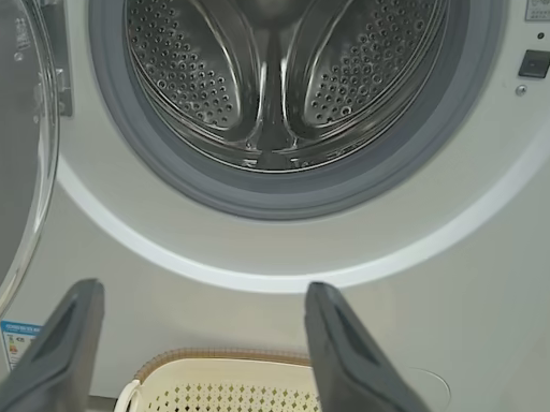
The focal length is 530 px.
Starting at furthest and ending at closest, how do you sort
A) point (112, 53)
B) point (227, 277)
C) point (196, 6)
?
point (196, 6) > point (227, 277) > point (112, 53)

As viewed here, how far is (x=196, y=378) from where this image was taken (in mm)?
565

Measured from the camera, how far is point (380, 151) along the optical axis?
1.614ft

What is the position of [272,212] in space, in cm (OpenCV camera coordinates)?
(-0.3, 0.8, 51.2)

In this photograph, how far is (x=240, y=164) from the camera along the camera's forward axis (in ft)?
1.713

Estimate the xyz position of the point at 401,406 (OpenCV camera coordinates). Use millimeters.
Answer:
(17, 28, 76)

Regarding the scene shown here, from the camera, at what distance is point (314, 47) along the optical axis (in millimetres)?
755

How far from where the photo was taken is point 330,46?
75.5 cm

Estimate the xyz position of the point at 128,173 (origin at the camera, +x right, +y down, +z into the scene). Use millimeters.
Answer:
(-138, -30, 487)

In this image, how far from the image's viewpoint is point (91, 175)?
0.484m

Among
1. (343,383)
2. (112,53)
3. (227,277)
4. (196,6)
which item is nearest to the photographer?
(343,383)

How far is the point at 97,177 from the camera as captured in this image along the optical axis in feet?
1.594

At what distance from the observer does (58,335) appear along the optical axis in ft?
0.291

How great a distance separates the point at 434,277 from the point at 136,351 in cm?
32.2

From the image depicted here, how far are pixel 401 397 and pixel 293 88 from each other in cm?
73.3

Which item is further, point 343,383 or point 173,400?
point 173,400

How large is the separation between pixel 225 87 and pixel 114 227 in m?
0.334

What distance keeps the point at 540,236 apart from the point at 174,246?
13.30 inches

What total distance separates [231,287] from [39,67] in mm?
306

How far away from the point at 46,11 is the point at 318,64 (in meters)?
0.443

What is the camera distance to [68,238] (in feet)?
1.637

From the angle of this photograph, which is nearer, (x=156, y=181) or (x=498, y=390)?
(x=156, y=181)
